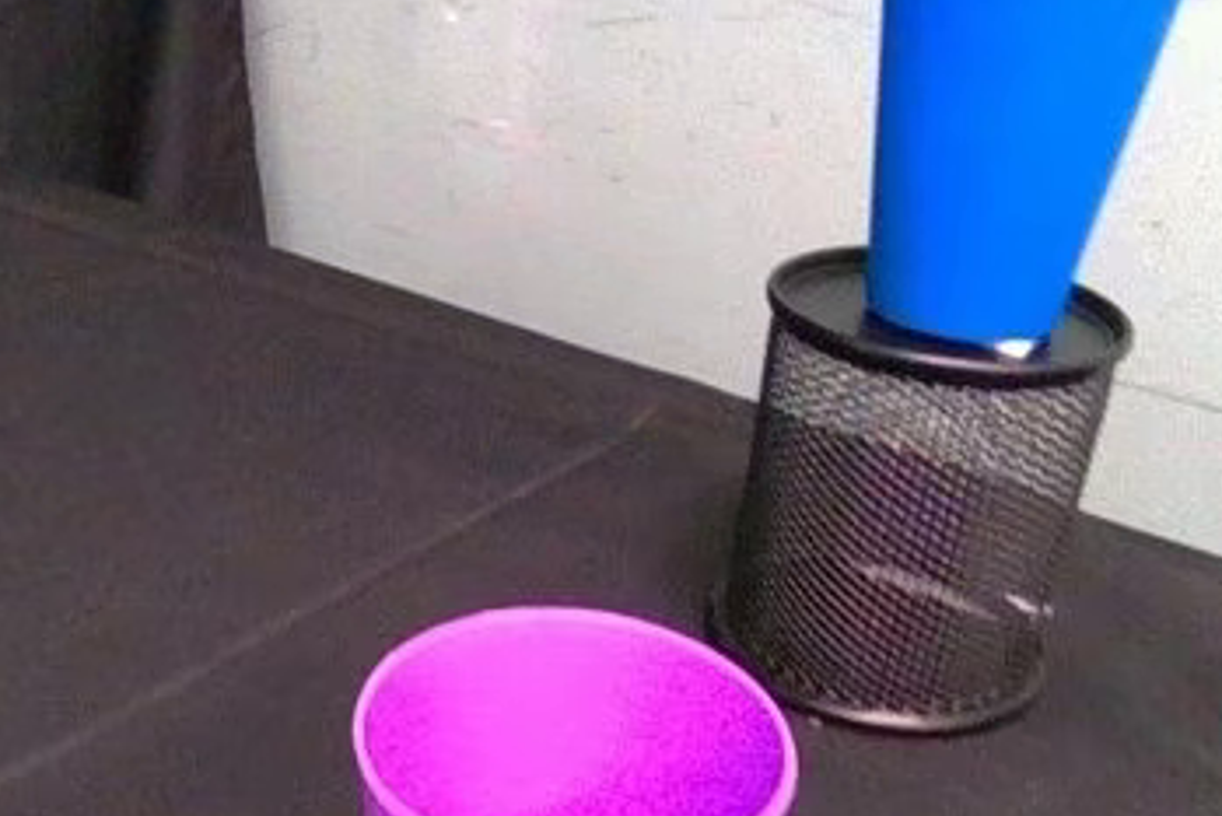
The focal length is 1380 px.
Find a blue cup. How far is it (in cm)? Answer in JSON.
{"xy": [1013, 50], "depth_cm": 27.9}
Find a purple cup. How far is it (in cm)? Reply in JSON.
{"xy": [579, 775], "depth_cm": 23.7}
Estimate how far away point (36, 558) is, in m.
0.40
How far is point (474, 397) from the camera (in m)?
0.52
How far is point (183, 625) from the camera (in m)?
0.37
